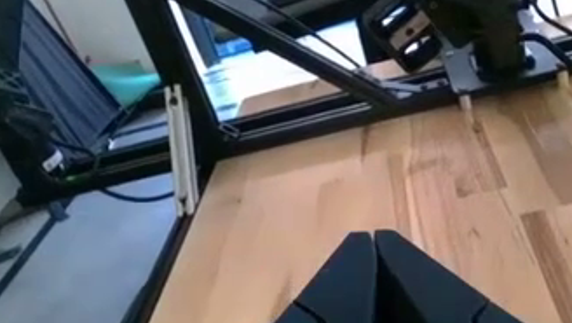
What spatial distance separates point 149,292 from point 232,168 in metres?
0.200

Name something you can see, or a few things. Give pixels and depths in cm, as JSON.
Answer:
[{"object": "table", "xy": [299, 233], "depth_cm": 51.9}]

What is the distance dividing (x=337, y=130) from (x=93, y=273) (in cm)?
176.0

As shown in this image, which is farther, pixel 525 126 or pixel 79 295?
pixel 79 295

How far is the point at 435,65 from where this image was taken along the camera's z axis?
689 millimetres

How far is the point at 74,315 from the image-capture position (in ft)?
6.505

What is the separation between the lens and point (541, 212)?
0.432 m

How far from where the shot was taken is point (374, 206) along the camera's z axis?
20.25 inches

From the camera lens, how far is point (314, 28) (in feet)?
3.221

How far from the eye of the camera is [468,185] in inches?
19.38

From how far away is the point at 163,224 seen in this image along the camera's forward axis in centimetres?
61.8

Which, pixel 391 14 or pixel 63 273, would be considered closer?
pixel 391 14

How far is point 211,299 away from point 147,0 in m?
0.328

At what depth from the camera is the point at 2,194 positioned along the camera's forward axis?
9.596 feet

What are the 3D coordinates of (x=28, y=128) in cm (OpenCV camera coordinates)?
(-32.1, -4.2, 73.1)

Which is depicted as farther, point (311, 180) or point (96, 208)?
point (96, 208)

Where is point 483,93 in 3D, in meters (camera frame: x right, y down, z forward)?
(0.219, -0.075, 0.609)

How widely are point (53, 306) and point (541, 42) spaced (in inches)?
76.58
